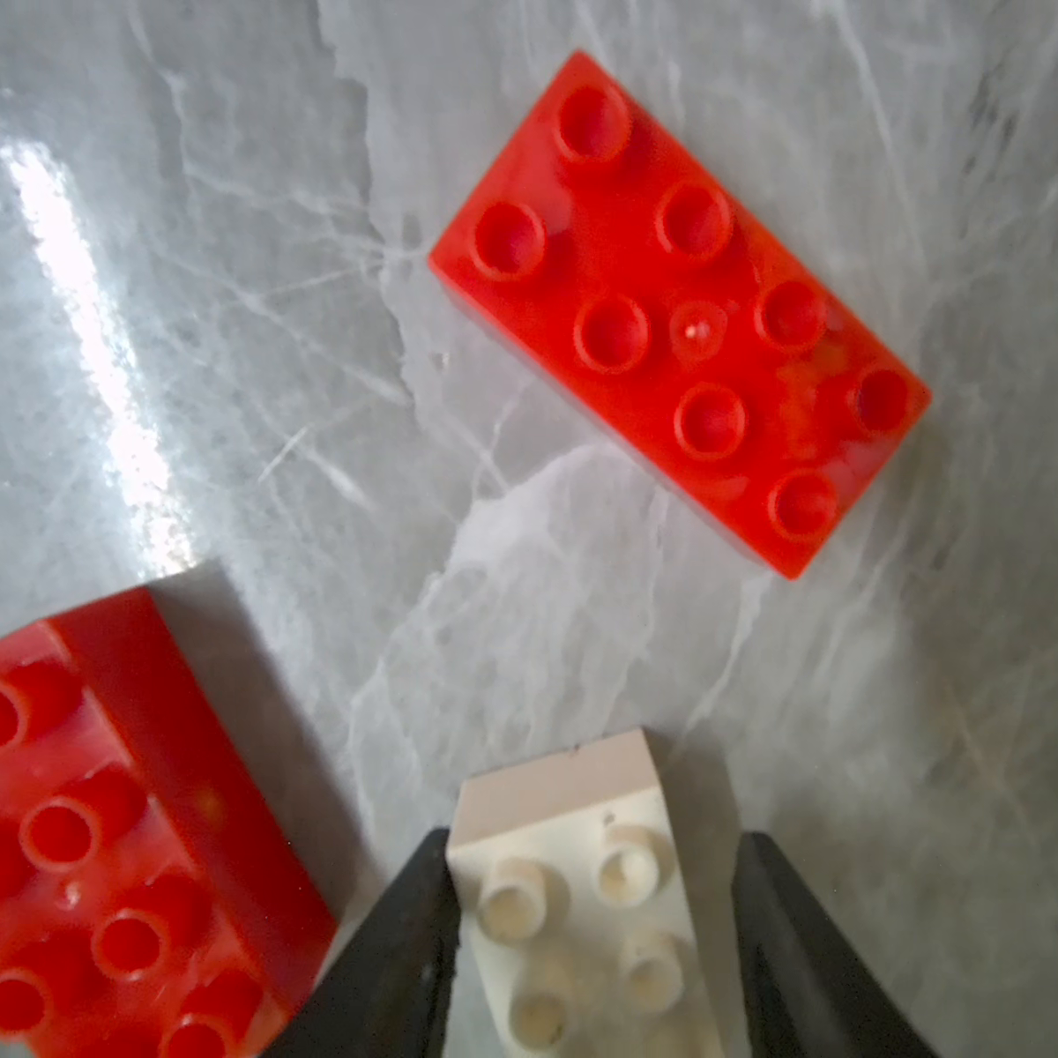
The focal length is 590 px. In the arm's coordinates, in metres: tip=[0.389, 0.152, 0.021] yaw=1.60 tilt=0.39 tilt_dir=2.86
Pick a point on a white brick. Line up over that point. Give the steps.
White brick: at (563, 914)
Going straight down, the gripper lands at: (601, 865)
Gap right in the picture: about -0.006 m
Gap up in the picture: about 0.000 m
Picture right, in the arm's axes = (cos(yaw), sin(yaw)) = (cos(1.60), sin(1.60)) = (-0.029, 1.000)
Picture up, in the arm's axes = (-sin(yaw), cos(yaw)) = (-1.000, -0.029)
Move = gap right * picture right + gap up * picture up = -0.006 * (-0.029, 1.000) + 0.000 * (-1.000, -0.029) = (0.000, -0.006) m
Target = tip + move = (0.389, 0.152) + (0.000, -0.006) = (0.389, 0.146) m
Distance to move = sqrt(0.000^2 + (-0.006)^2) = 0.006 m
Lined up before moving (within 0.02 m)? 0.006 < 0.02, so yes
